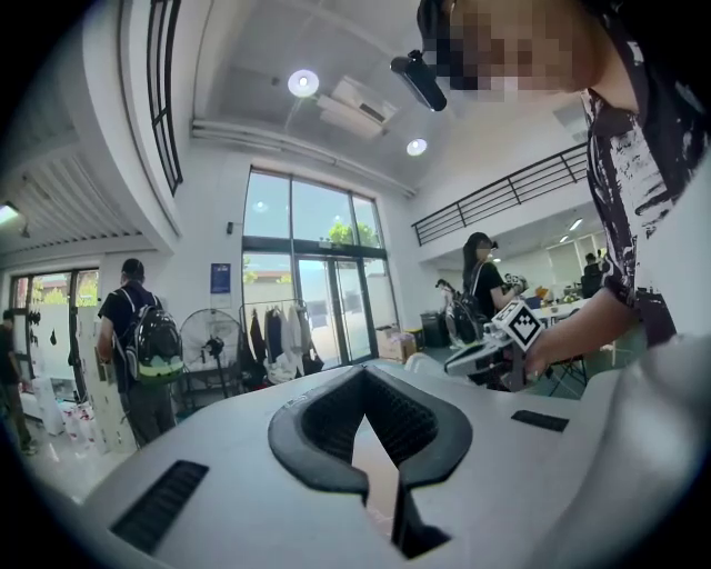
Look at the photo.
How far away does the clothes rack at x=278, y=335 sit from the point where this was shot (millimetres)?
Approx. 2253 millimetres
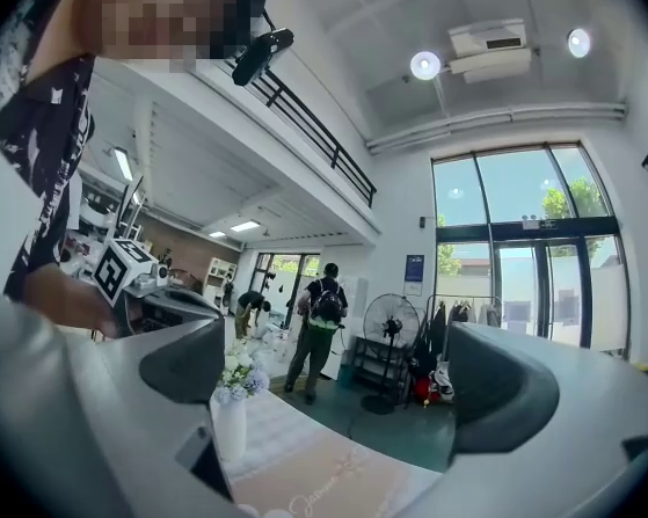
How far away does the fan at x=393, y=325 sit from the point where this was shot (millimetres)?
Approx. 1989 millimetres
